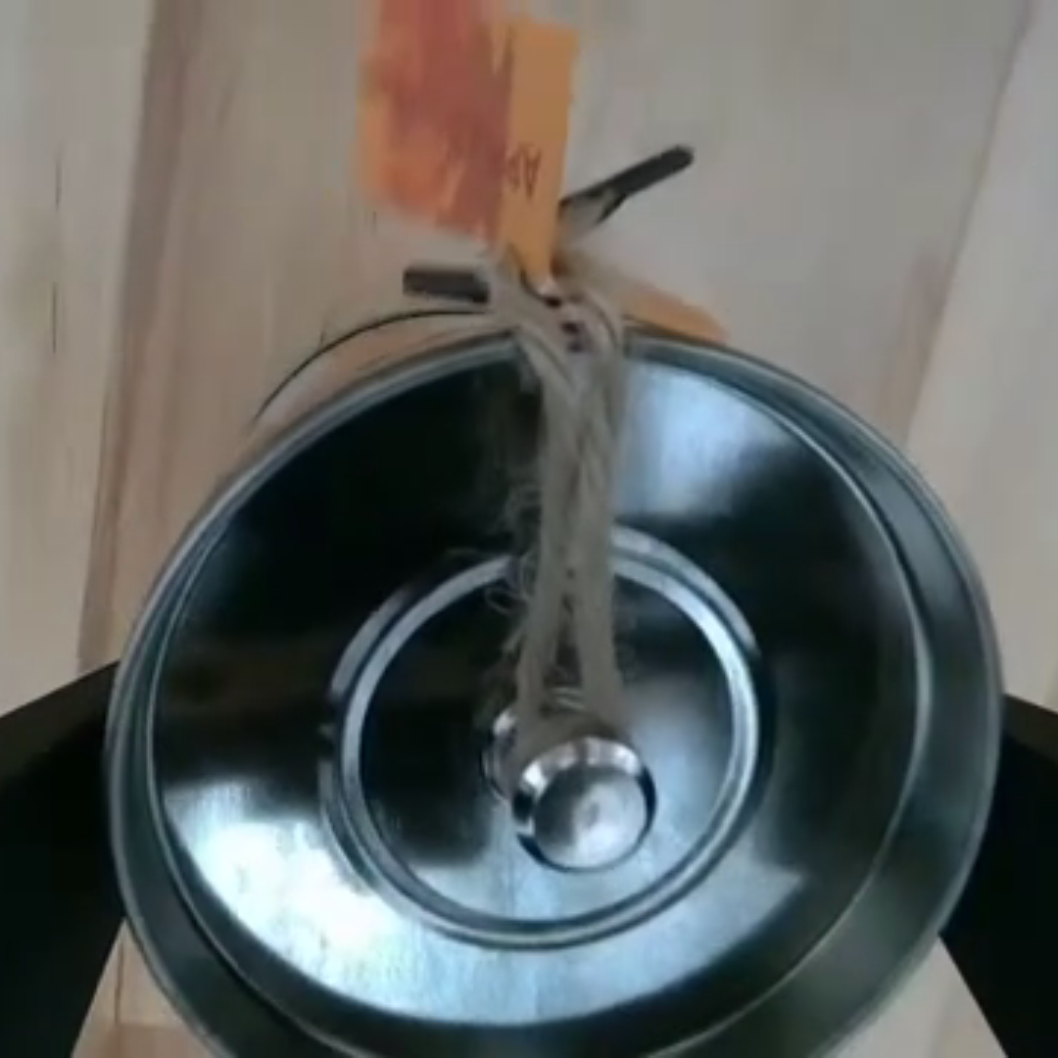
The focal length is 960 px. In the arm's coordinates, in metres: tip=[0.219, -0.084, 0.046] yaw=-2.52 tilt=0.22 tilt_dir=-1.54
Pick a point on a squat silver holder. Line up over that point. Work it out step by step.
Squat silver holder: at (559, 733)
Spot straight below the gripper: (522, 703)
Offset right in the image ≈ -0.004 m
Offset up in the image ≈ 0.009 m, ignoring height (the point only appears below the landing spot because of the viewpoint)
Image right, in the arm's axes = (cos(yaw), sin(yaw)) = (cos(-2.52), sin(-2.52)) = (-0.813, -0.582)
Image up, in the arm's axes = (-sin(yaw), cos(yaw)) = (0.582, -0.813)
Move = offset right × image right + offset up × image up = -0.004 × (-0.813, -0.582) + 0.009 × (0.582, -0.813) = (0.008, -0.005) m
New position = tip + move = (0.219, -0.084) + (0.008, -0.005) = (0.227, -0.089) m
Length of the move = √(0.008² + (-0.005)²) = 0.009 m
Already lined up (within 0.02 m)? 0.009 < 0.02, so yes
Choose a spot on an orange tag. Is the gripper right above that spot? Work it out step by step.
Orange tag: at (456, 107)
Spot straight below the gripper: (522, 703)
Offset right in the image ≈ 0.000 m
Offset up in the image ≈ 0.080 m
Image right, in the arm's axes = (cos(yaw), sin(yaw)) = (cos(-2.52), sin(-2.52)) = (-0.813, -0.582)
Image up, in the arm's axes = (-sin(yaw), cos(yaw)) = (0.582, -0.813)
Move = offset right × image right + offset up × image up = 0.000 × (-0.813, -0.582) + 0.080 × (0.582, -0.813) = (0.047, -0.065) m
New position = tip + move = (0.219, -0.084) + (0.047, -0.065) = (0.266, -0.149) m
Length of the move = √(0.047² + (-0.065)²) = 0.080 m
Lined up (within 0.02 m)? 0.080 ≥ 0.02, so no
